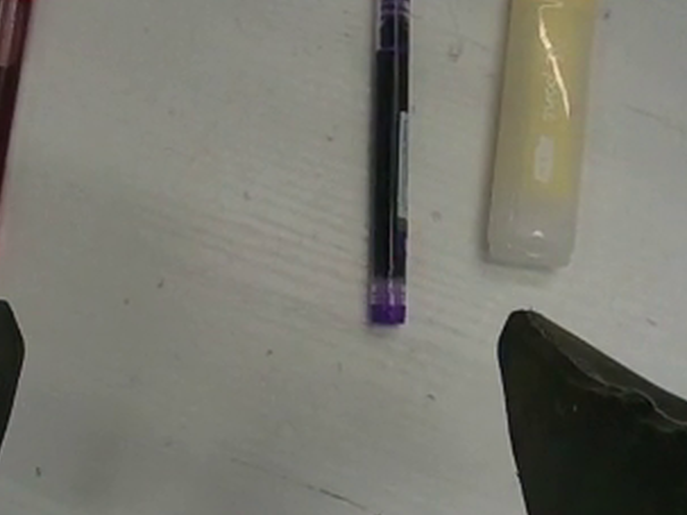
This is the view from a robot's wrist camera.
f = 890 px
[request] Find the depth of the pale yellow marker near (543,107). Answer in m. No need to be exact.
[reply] 0.24 meters.
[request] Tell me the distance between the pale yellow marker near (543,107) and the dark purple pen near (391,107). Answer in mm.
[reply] 41 millimeters.
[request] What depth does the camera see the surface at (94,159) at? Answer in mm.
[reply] 242 millimeters.
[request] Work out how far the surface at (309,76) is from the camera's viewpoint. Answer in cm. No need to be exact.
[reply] 25 centimeters.
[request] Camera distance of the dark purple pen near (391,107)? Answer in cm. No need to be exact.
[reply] 25 centimeters.
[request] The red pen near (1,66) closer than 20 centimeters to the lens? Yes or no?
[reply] No.
